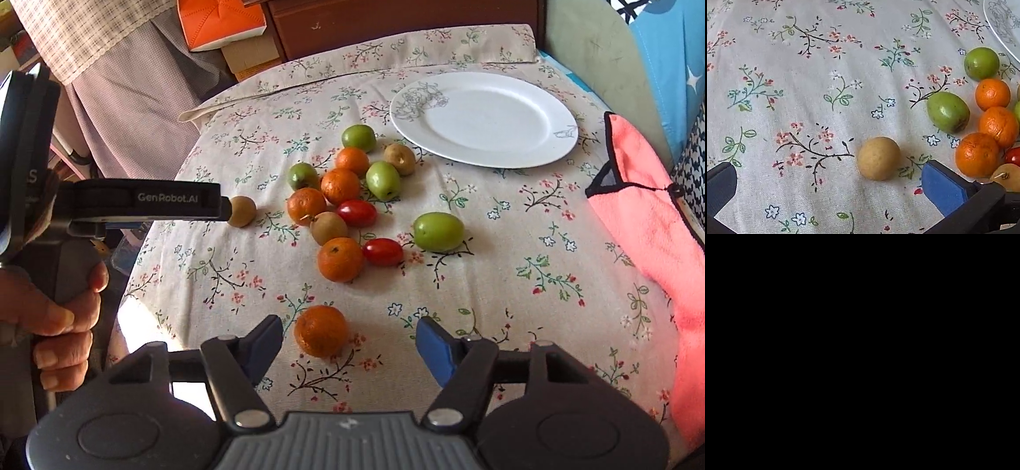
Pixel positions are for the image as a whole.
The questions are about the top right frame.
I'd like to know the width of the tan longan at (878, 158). about 29 mm
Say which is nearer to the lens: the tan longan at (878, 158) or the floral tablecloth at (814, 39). the tan longan
